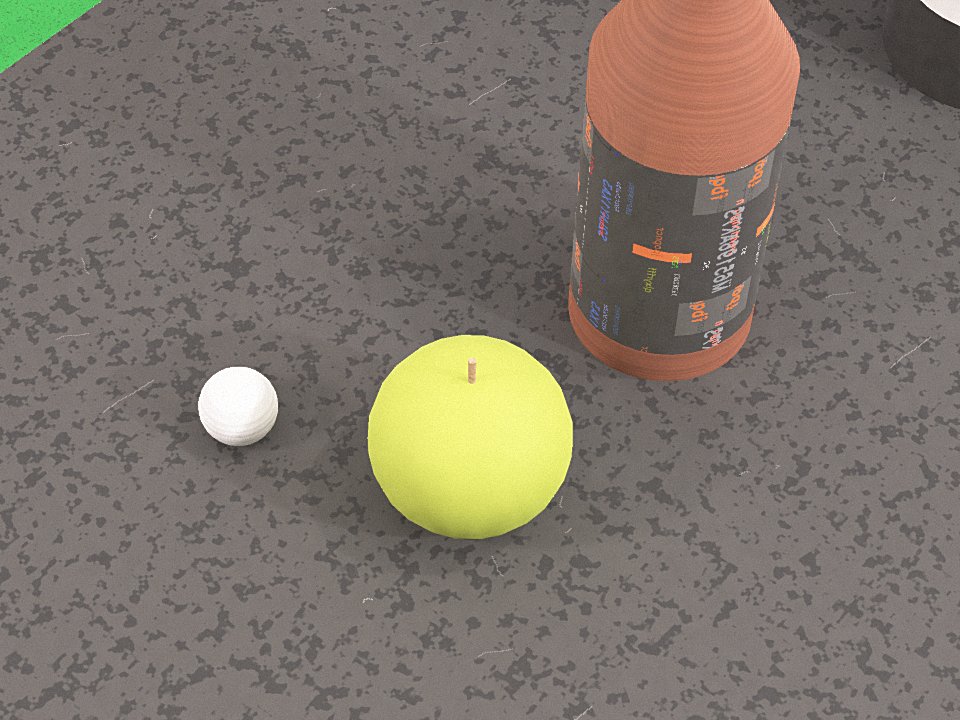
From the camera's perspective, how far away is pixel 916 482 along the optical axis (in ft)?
2.331

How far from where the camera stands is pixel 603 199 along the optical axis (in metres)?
0.679

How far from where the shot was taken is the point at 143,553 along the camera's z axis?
68.8 centimetres

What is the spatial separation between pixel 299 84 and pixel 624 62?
0.210 metres

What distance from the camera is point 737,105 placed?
0.635 m

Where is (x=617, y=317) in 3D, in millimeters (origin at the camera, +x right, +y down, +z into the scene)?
(46, -14, 715)

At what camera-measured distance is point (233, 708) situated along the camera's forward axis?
0.655 m

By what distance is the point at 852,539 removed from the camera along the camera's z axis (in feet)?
2.285

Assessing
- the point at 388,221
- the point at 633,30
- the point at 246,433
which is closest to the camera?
the point at 633,30

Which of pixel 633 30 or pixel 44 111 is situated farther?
pixel 44 111

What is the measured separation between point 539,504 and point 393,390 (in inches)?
2.28

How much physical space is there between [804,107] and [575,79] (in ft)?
0.288

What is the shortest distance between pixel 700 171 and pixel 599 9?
21.2 centimetres

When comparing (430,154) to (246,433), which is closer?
(246,433)

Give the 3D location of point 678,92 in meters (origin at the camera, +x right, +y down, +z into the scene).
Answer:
(0.059, -0.079, 0.633)

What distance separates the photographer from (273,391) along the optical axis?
27.78 inches

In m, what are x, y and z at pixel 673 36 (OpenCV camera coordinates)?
(0.057, -0.095, 0.627)

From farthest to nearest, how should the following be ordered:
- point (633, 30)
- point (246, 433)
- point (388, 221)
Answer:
point (388, 221)
point (246, 433)
point (633, 30)

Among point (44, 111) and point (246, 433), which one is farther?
point (44, 111)

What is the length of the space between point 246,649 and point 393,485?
0.069 metres

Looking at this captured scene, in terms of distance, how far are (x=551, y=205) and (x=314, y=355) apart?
10.9 cm

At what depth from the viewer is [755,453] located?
0.716 m

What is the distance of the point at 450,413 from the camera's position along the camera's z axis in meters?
0.652
